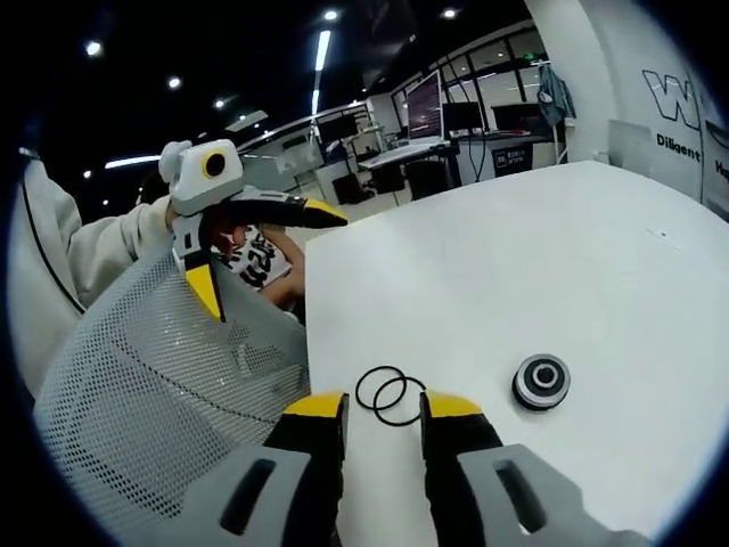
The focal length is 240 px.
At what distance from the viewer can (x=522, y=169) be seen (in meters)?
1.819

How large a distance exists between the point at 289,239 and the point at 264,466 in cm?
88.7

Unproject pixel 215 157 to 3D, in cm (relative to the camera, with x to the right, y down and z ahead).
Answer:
(-15.0, -11.5, 16.9)

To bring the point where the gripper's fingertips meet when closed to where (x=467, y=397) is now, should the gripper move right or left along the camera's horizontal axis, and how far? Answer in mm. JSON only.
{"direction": "right", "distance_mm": 64}

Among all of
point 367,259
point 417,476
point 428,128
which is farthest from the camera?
point 428,128

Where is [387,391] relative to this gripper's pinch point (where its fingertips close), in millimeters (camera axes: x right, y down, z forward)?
(6, 28, 54)

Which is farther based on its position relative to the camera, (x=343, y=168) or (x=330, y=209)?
(x=343, y=168)

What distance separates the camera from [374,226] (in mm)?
494

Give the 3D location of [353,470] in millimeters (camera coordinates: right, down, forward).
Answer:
(-15, 131, 129)

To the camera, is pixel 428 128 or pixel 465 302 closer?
pixel 465 302

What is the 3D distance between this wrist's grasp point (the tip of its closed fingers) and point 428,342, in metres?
0.095

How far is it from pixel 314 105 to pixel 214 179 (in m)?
5.716

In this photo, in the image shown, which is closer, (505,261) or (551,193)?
(505,261)

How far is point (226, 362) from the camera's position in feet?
0.586

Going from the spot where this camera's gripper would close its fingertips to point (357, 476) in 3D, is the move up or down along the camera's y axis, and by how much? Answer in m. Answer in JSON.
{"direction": "down", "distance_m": 0.072}

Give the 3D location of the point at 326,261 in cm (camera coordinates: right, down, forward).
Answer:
(-8.5, -3.2, 41.7)

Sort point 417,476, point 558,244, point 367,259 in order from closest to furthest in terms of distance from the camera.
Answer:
point 417,476, point 558,244, point 367,259

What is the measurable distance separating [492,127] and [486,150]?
2381mm

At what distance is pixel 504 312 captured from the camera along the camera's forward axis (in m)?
0.207

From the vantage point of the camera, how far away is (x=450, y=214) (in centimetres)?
43.8

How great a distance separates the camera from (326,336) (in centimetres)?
25.6

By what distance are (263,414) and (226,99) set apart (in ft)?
16.013

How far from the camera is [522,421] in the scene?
0.398ft

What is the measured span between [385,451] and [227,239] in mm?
258

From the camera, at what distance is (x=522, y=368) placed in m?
0.137

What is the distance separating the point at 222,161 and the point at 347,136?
3.817m

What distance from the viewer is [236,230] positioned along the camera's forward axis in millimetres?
227
